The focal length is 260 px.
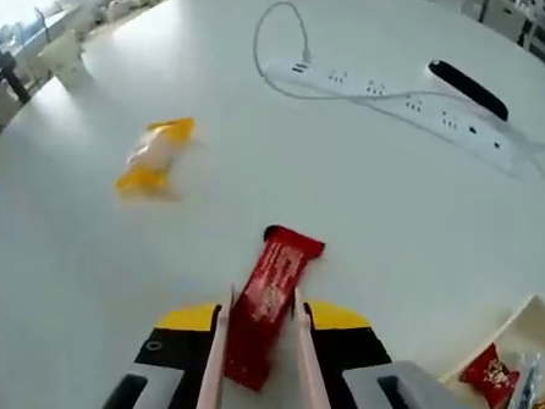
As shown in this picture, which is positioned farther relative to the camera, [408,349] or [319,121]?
[319,121]

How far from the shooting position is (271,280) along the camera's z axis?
0.142 metres

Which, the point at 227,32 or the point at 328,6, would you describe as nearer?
the point at 227,32

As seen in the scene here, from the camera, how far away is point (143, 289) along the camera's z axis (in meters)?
0.151

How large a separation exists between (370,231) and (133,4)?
15.134 ft

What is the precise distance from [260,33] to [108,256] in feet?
1.102

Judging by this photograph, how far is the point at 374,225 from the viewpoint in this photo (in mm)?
165

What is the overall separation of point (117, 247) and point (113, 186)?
0.059 meters

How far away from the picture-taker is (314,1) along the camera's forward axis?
0.385 meters

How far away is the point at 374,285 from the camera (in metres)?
0.146

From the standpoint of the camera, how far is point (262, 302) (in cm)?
13.6

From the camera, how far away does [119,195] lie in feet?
0.617

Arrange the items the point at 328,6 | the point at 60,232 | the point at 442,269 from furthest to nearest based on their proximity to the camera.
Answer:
the point at 328,6, the point at 60,232, the point at 442,269

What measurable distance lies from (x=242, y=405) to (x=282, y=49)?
351mm

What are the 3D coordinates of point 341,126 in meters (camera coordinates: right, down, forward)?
(0.059, -0.066, 0.209)

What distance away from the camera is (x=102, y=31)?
2.516 meters

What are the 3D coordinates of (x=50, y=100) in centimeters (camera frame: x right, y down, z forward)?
(-37.5, -16.7, 29.2)

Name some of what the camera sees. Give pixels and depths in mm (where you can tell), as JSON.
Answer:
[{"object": "red snack packet", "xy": [265, 291], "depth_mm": 139}, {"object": "container", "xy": [511, 360]}, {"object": "white power strip", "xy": [394, 101], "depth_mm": 223}, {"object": "yellow packet", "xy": [152, 156], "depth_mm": 177}, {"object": "black remote", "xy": [467, 89], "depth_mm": 220}, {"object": "white table", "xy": [51, 248], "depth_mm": 166}]
